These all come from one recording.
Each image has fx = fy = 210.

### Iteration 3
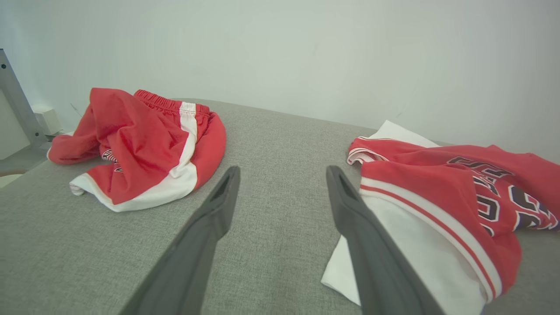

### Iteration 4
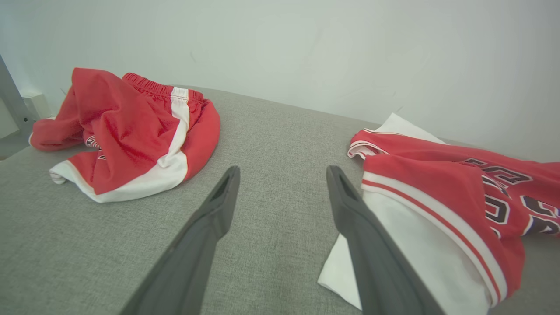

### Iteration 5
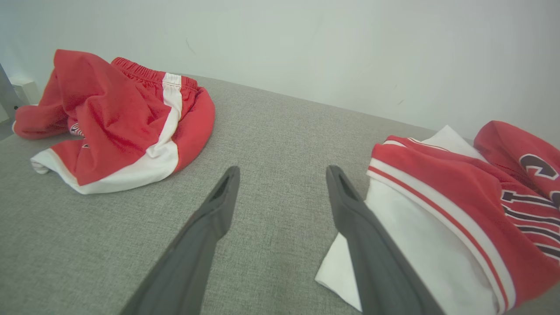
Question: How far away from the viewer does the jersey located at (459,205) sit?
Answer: Around 15.9 cm

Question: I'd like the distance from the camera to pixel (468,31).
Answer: Around 46.1 cm

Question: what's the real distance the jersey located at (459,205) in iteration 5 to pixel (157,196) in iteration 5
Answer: Around 25.0 cm

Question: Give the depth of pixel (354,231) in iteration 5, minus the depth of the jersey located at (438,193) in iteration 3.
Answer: -10.7 cm

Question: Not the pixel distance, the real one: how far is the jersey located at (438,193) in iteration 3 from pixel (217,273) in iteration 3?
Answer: Around 20.3 cm

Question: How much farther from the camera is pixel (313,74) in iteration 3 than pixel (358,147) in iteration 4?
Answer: 28.4 cm

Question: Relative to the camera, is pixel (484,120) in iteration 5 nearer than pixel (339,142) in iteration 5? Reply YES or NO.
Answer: NO

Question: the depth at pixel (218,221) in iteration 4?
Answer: Around 8.2 cm

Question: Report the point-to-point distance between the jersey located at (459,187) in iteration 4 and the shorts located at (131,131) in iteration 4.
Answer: Around 30.1 cm

